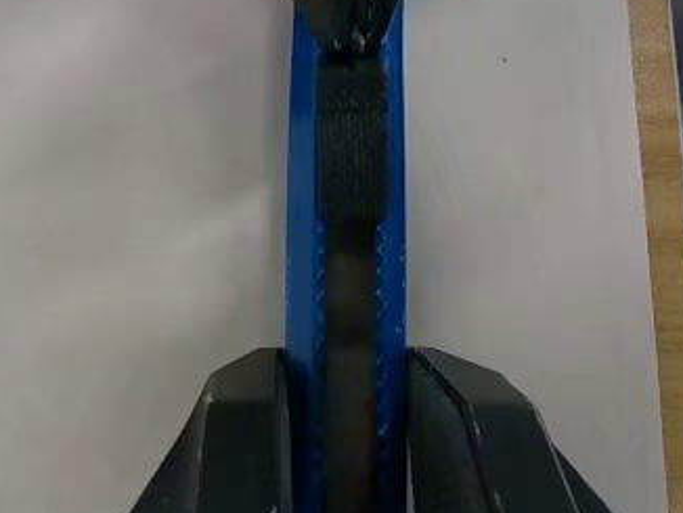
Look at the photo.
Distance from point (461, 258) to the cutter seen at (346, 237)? Estimated: 2.7 cm.
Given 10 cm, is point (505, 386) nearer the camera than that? Yes.
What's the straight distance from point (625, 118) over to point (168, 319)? roughly 7.4 cm
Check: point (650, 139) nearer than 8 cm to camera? No.
